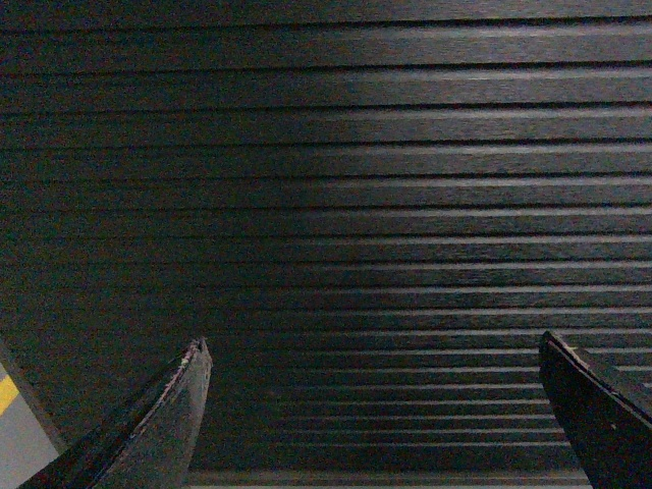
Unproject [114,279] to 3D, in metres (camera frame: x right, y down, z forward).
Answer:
(-0.175, 0.022, 0.321)

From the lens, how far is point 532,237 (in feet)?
0.97

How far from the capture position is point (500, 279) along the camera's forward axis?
31.6 cm

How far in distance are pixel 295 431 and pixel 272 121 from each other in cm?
30.4

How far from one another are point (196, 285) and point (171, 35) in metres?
0.18

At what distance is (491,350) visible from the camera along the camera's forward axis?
35.7cm

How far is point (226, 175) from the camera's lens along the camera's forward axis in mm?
275

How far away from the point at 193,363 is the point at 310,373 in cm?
29.5

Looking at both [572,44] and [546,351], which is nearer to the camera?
[546,351]

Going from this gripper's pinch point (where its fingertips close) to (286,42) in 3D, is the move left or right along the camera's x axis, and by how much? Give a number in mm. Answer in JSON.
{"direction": "left", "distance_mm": 37}

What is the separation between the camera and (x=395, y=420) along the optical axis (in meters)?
0.40

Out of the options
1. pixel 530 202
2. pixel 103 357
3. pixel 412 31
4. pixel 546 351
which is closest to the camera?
pixel 546 351

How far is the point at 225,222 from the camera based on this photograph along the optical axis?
11.55 inches

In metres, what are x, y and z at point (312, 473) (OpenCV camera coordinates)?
(-0.027, 0.245, 0.449)

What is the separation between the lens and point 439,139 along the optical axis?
0.858 feet

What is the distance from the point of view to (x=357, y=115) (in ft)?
0.83

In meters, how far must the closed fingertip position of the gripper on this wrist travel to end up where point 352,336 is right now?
0.25

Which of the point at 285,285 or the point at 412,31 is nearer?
the point at 412,31

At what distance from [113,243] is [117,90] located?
0.11 metres

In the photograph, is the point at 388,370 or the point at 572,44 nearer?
the point at 572,44

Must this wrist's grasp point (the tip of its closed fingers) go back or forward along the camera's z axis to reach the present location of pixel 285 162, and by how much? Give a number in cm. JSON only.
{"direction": "forward", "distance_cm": 16.9}

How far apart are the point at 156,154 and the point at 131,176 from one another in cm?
2.6

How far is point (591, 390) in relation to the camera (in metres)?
0.08

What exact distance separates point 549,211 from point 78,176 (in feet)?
1.08

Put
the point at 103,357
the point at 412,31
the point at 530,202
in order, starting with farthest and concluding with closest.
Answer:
the point at 103,357, the point at 530,202, the point at 412,31

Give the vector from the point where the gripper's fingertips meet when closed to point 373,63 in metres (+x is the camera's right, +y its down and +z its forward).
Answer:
(0.013, -0.133, 0.138)

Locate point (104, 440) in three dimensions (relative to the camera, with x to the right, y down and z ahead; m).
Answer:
(-0.040, 0.032, 0.069)
